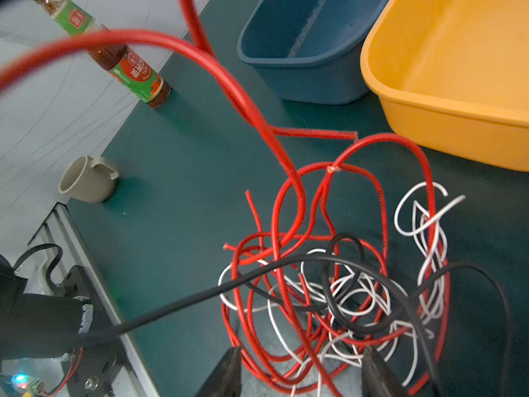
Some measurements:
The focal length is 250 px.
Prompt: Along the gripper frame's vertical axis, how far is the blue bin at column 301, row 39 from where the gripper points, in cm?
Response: 13.8 cm up

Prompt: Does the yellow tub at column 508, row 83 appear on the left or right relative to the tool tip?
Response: right

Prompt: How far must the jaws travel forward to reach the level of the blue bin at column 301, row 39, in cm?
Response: around 33.8 cm

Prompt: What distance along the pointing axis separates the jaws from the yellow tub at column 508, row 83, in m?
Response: around 0.158 m

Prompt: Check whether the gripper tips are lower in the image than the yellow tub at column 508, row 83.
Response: yes

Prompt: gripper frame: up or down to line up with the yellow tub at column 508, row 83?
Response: up

